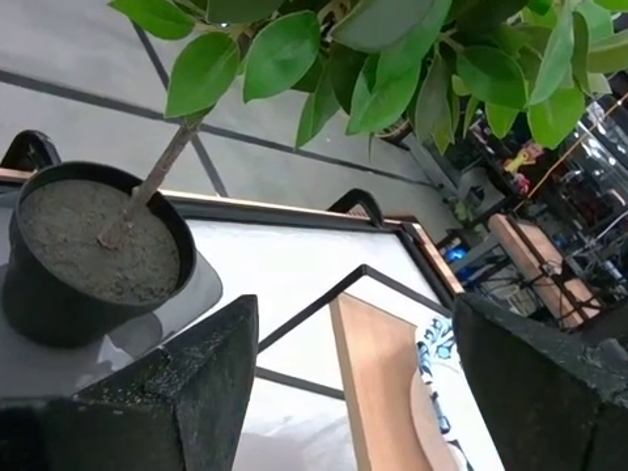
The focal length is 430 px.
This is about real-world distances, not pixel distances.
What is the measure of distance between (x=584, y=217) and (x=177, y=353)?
3.95 meters

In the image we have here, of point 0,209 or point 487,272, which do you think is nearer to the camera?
point 0,209

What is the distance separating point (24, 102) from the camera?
4.973 ft

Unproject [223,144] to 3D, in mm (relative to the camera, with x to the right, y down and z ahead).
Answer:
(-471, -471, 2202)

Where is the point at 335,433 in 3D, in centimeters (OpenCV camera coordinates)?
(2.3, 21.2, 45.0)

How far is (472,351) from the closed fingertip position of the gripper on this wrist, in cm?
3.0

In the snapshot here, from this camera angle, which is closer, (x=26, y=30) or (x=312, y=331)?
(x=312, y=331)

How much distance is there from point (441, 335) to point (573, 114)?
162 mm

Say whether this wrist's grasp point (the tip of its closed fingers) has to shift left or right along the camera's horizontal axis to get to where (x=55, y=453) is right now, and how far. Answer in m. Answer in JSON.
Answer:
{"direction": "left", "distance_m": 0.034}

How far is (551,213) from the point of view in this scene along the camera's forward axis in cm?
345.2

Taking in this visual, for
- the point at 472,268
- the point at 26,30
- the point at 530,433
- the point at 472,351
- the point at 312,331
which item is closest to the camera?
the point at 530,433

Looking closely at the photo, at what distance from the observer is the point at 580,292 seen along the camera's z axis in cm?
187.0

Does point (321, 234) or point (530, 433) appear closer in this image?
point (530, 433)

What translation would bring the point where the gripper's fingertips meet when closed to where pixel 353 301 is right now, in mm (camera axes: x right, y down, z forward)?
(22, 35, 243)

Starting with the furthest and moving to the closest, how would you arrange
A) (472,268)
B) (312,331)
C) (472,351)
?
(472,268)
(312,331)
(472,351)

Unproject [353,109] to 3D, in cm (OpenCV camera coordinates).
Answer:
(1.3, -4.0, 13.4)

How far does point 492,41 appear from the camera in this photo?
0.16 m

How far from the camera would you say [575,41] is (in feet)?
0.49

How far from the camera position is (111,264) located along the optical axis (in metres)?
0.29

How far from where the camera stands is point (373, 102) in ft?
0.45

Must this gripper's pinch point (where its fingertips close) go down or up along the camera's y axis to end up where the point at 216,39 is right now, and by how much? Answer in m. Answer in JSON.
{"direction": "up", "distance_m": 0.085}

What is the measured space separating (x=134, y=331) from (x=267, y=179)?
1.95 m

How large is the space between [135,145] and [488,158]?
2.87 metres

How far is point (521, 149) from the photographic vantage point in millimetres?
3442

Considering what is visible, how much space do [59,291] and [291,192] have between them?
212.3cm

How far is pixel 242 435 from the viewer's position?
378 millimetres

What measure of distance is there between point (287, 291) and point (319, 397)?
5.48 inches
